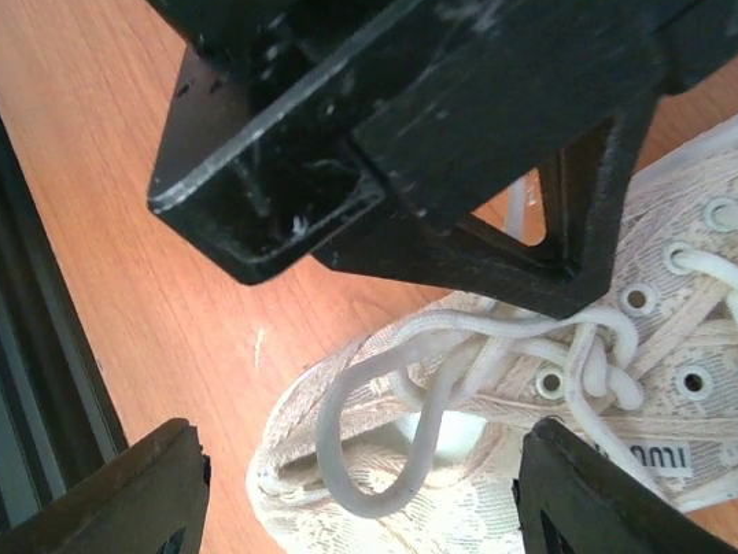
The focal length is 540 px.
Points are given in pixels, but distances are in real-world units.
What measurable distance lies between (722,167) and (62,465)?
0.288 meters

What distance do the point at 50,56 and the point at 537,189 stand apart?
0.265 meters

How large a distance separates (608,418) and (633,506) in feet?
0.285

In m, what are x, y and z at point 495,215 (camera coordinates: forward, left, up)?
(0.204, -0.048, 0.023)

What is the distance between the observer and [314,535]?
0.527 feet

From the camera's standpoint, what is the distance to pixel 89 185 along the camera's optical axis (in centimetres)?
26.4

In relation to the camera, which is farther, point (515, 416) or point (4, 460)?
point (4, 460)

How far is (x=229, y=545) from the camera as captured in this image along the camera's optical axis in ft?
0.729

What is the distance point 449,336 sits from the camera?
0.139 metres

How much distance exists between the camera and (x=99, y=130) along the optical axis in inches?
10.47

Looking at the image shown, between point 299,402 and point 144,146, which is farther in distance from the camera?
point 144,146

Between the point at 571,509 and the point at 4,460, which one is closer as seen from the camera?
the point at 571,509

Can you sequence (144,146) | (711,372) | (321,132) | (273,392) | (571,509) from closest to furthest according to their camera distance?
(321,132) → (571,509) → (711,372) → (273,392) → (144,146)

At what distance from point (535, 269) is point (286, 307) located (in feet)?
0.426

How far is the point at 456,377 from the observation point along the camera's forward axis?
13.8cm

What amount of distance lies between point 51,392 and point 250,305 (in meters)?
0.117

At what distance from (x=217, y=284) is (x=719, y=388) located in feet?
0.609

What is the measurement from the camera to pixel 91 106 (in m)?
0.270

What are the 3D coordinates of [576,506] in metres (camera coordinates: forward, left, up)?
(0.073, -0.027, -0.030)

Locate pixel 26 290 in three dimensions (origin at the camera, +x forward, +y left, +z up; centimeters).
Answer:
(26.9, 17.5, -0.7)

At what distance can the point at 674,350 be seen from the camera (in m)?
0.140

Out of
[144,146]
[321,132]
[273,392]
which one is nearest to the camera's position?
[321,132]

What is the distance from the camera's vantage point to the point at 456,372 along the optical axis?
0.454 feet
